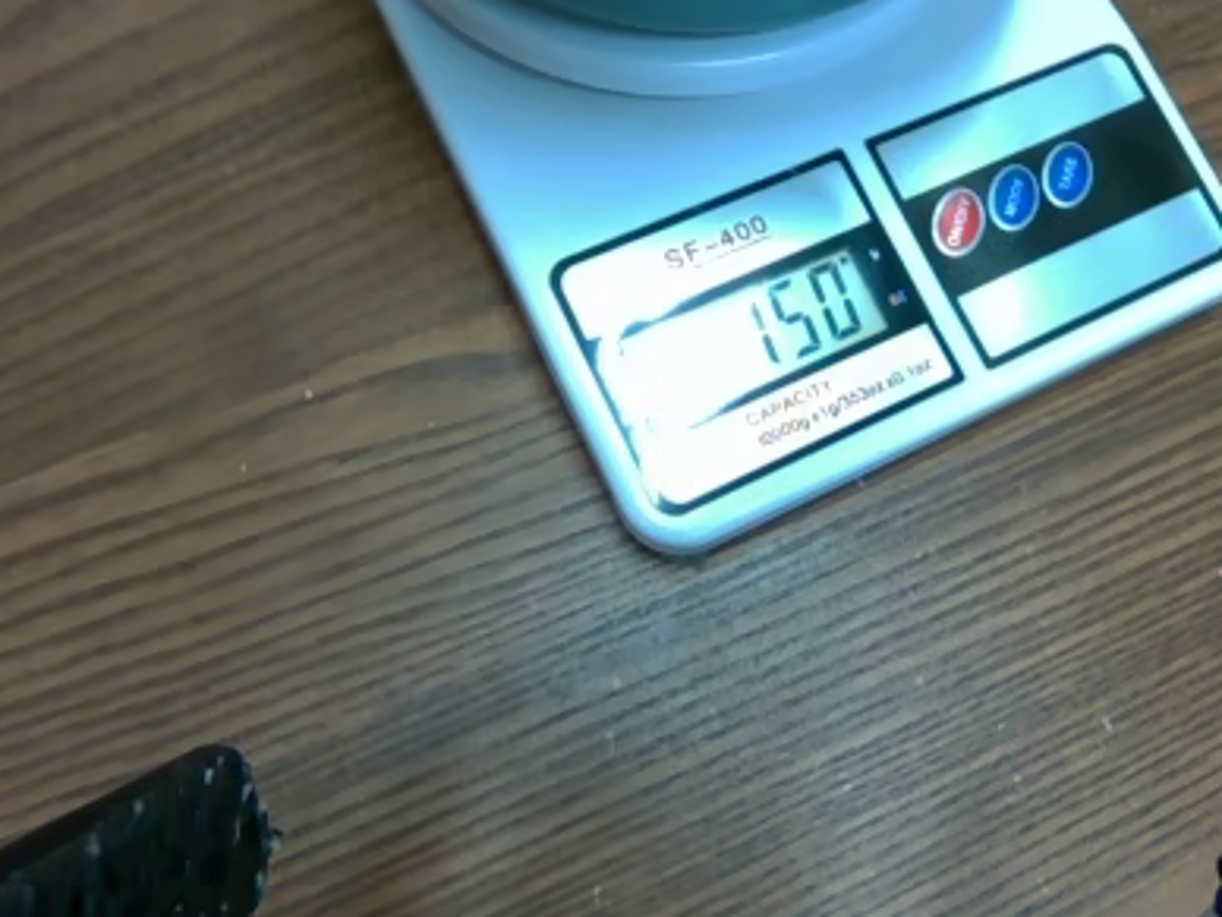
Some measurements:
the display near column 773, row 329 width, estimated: 2.1 cm
